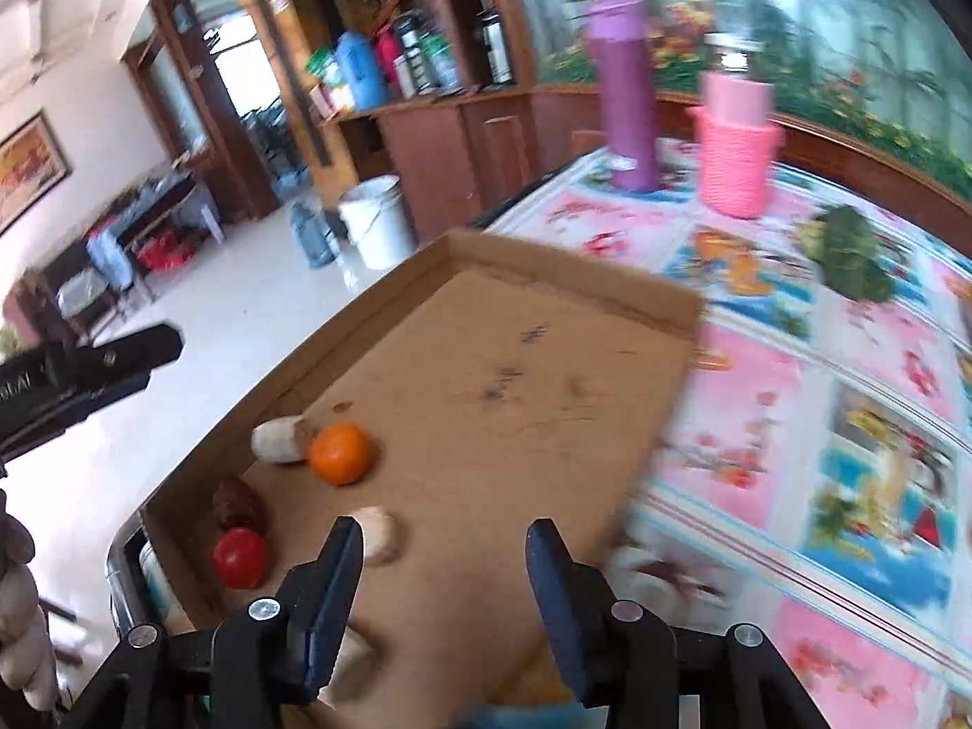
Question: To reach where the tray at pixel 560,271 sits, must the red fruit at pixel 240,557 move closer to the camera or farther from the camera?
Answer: farther

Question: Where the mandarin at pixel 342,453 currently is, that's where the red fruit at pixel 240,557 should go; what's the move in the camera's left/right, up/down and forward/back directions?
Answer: right by 4.9 centimeters; up by 5.1 centimeters; forward by 2.6 centimeters

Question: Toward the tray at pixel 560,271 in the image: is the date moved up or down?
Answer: up

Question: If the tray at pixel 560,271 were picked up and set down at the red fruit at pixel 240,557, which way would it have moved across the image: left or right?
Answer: left

